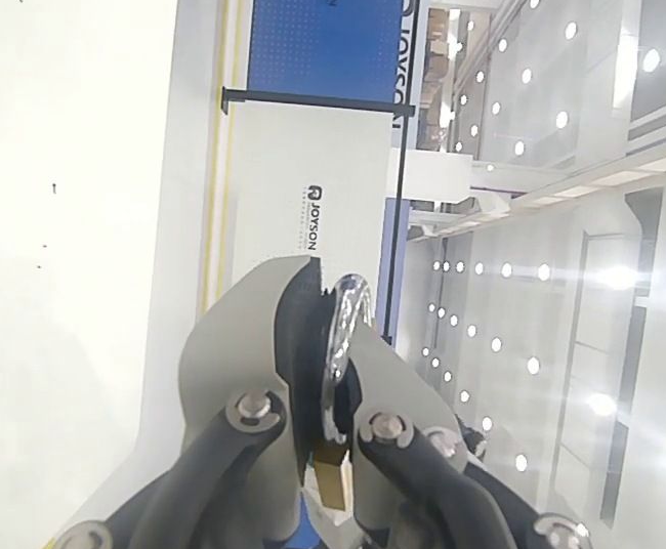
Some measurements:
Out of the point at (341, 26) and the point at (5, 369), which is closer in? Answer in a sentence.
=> The nearer to the camera, of the point at (341, 26) and the point at (5, 369), is the point at (5, 369).
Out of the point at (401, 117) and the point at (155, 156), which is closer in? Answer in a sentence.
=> The nearer to the camera, of the point at (401, 117) and the point at (155, 156), is the point at (155, 156).
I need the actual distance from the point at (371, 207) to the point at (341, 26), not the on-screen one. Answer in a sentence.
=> The actual distance between the point at (371, 207) and the point at (341, 26) is close to 1.11 meters.
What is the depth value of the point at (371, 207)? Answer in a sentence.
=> Seen from the camera, the point at (371, 207) lies at a depth of 3.11 meters.
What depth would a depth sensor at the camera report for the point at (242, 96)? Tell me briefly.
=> The point at (242, 96) sits 3.10 meters from the camera.
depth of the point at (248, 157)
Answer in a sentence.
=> From where the picture was taken, the point at (248, 157) is about 3.13 meters away.
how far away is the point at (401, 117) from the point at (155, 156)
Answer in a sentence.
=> The distance separating the point at (155, 156) and the point at (401, 117) is roughly 2.74 meters.
